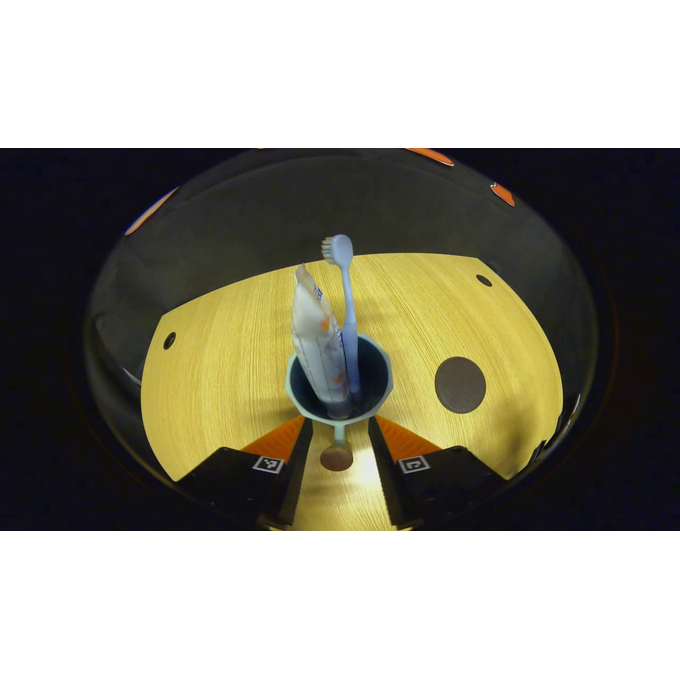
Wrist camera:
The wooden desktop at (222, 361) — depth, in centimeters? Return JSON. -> {"result_cm": 24.3}
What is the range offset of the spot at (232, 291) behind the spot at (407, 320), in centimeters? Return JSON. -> {"result_cm": 8.1}
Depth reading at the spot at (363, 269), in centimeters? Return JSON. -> {"result_cm": 33.2}
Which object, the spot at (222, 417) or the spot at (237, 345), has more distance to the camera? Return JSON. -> {"result": "spot at (237, 345)"}
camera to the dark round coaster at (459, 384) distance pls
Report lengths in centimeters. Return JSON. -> {"result_cm": 19.5}
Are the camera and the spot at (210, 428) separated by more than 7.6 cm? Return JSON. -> {"result": true}
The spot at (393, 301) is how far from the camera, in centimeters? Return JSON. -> {"result_cm": 28.3}
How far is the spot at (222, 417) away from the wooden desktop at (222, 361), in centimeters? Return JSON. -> {"result_cm": 10.9}
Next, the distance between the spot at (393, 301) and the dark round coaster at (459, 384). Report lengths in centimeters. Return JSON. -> {"result_cm": 19.2}
